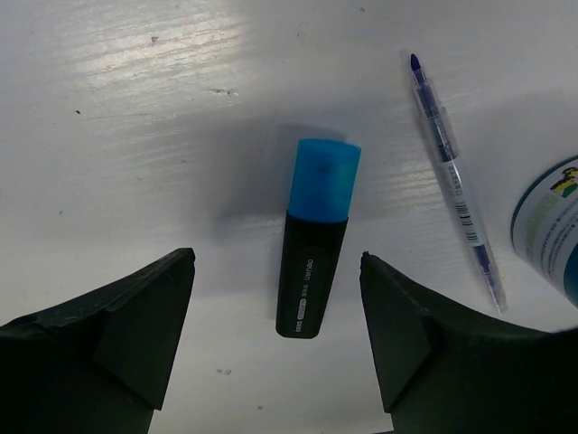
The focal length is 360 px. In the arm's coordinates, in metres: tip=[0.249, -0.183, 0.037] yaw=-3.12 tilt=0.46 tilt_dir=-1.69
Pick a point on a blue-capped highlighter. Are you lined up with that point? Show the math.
Blue-capped highlighter: at (316, 240)
Where the gripper would land: (273, 234)
Gap right in the image ~ 0.018 m
Gap up in the image ~ 0.005 m
Image right, in the arm's axes = (cos(yaw), sin(yaw)) = (cos(-3.12), sin(-3.12)) = (-1.000, -0.022)
Image up, in the arm's axes = (-sin(yaw), cos(yaw)) = (0.022, -1.000)
Move = gap right * image right + gap up * image up = 0.018 * (-1.000, -0.022) + 0.005 * (0.022, -1.000) = (-0.018, -0.005) m
Goal = tip + move = (0.249, -0.183) + (-0.018, -0.005) = (0.231, -0.188) m
Length of the move = sqrt((-0.018)**2 + (-0.005)**2) = 0.019 m
Lined up (within 0.02 m)? 0.019 < 0.02, so yes
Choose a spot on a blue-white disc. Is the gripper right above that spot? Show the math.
Blue-white disc: at (551, 231)
Where the gripper would land: (273, 234)
Gap right in the image ~ 0.117 m
Gap up in the image ~ 0.011 m
Image right, in the arm's axes = (cos(yaw), sin(yaw)) = (cos(-3.12), sin(-3.12)) = (-1.000, -0.022)
Image up, in the arm's axes = (-sin(yaw), cos(yaw)) = (0.022, -1.000)
Move = gap right * image right + gap up * image up = 0.117 * (-1.000, -0.022) + 0.011 * (0.022, -1.000) = (-0.117, -0.014) m
Goal = tip + move = (0.249, -0.183) + (-0.117, -0.014) = (0.132, -0.197) m
Length of the move = sqrt((-0.117)**2 + (-0.014)**2) = 0.118 m
Lined up (within 0.02 m)? 0.118 >= 0.02, so no
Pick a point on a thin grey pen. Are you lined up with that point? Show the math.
Thin grey pen: at (452, 176)
Where the gripper would land: (273, 234)
Gap right in the image ~ 0.080 m
Gap up in the image ~ 0.029 m
Image right, in the arm's axes = (cos(yaw), sin(yaw)) = (cos(-3.12), sin(-3.12)) = (-1.000, -0.022)
Image up, in the arm's axes = (-sin(yaw), cos(yaw)) = (0.022, -1.000)
Move = gap right * image right + gap up * image up = 0.080 * (-1.000, -0.022) + 0.029 * (0.022, -1.000) = (-0.079, -0.031) m
Goal = tip + move = (0.249, -0.183) + (-0.079, -0.031) = (0.170, -0.214) m
Length of the move = sqrt((-0.079)**2 + (-0.031)**2) = 0.085 m
Lined up (within 0.02 m)? 0.085 >= 0.02, so no
